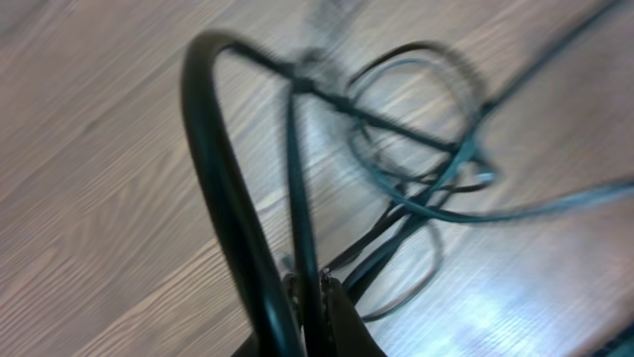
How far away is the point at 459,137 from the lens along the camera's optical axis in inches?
14.94

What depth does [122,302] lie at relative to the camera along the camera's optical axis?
1.304 ft

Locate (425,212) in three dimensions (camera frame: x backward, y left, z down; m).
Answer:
(-0.380, -0.127, 0.040)

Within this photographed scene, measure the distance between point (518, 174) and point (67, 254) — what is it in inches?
22.13

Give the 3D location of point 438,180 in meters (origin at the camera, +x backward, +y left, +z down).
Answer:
(-0.380, -0.142, 0.002)

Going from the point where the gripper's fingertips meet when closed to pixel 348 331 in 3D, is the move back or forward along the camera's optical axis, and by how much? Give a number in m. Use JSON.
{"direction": "back", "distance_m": 0.031}

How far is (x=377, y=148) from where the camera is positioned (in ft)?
1.261

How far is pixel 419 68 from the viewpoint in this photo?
38.4cm

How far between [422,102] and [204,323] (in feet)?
1.233

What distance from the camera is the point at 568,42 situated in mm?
375

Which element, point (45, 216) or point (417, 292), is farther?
point (45, 216)

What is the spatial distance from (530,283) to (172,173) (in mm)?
447

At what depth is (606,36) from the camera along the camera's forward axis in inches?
14.69

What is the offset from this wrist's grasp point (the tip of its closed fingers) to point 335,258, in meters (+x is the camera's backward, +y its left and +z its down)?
(-0.289, -0.021, 0.061)

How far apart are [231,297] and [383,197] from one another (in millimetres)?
220

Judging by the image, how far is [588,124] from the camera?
0.372m

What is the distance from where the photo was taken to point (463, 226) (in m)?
0.377

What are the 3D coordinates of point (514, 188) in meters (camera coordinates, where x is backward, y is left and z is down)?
(-0.375, -0.230, 0.011)

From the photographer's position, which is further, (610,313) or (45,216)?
(45,216)

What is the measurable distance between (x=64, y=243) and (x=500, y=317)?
542mm

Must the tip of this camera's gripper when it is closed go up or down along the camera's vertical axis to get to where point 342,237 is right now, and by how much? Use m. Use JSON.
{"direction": "down", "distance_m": 0.036}

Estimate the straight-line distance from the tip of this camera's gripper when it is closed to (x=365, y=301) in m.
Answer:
0.313

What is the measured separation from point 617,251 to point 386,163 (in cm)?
28.3

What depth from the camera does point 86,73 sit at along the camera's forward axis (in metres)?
0.407
